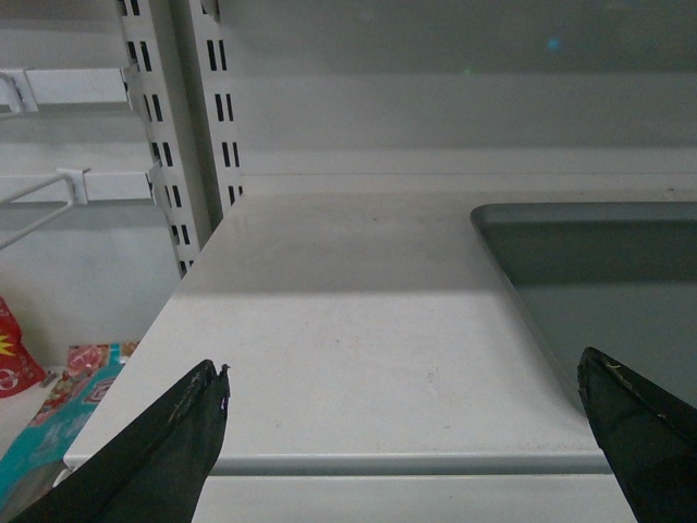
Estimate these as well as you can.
Of the pair the shelf at (359, 328) and the spot at (432, 445), the one farther out is the shelf at (359, 328).
Of the spot at (574, 196) and the spot at (270, 493), the camera is closer to the spot at (270, 493).
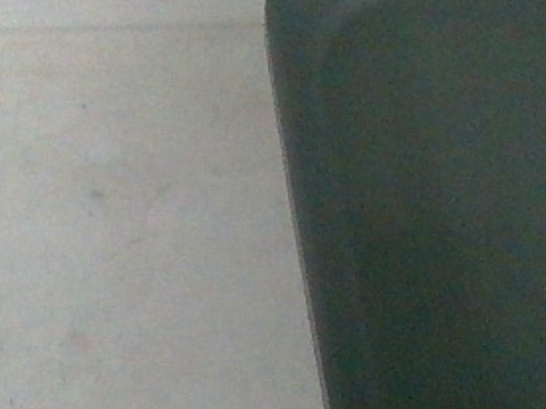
Of the pair the spot at (94, 141) and the spot at (404, 396), the one farther out is the spot at (94, 141).
Of the spot at (503, 263) and the spot at (48, 298), the camera is closer to the spot at (503, 263).
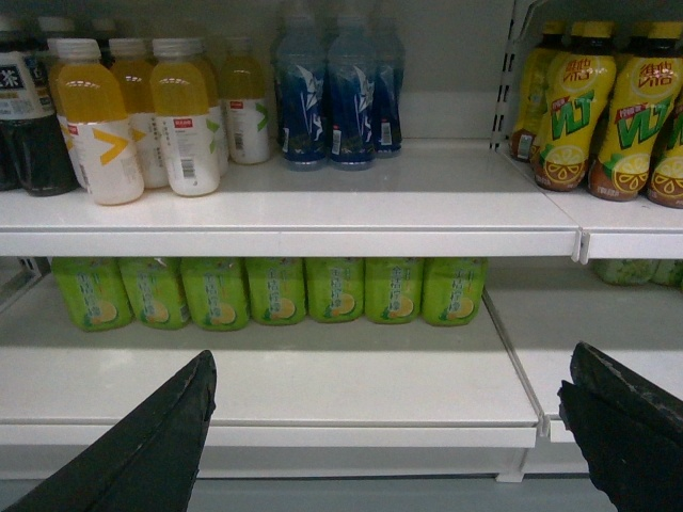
Of the spot at (522, 382) and the spot at (636, 230), the camera is closer to the spot at (636, 230).
